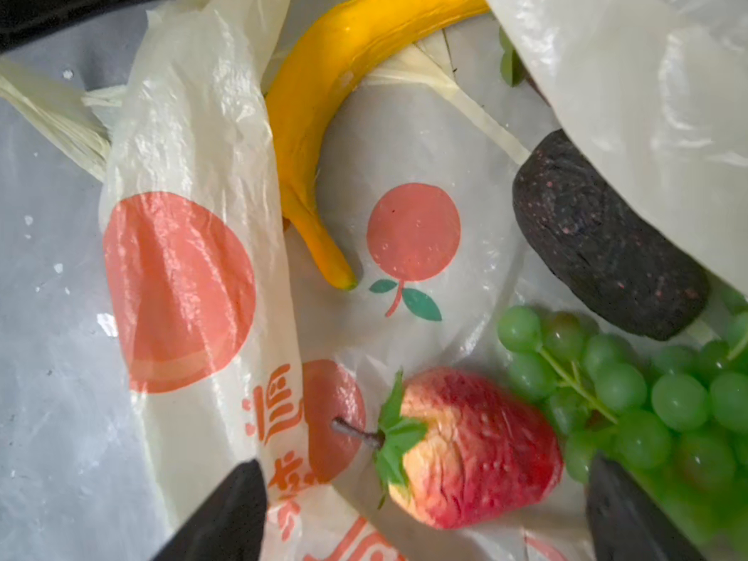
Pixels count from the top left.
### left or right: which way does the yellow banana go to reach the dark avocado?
right

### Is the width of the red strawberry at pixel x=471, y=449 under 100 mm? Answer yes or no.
yes

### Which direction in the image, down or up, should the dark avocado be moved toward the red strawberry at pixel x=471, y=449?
down

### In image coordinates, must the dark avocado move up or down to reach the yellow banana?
up

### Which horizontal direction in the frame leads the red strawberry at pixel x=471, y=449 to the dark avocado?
right

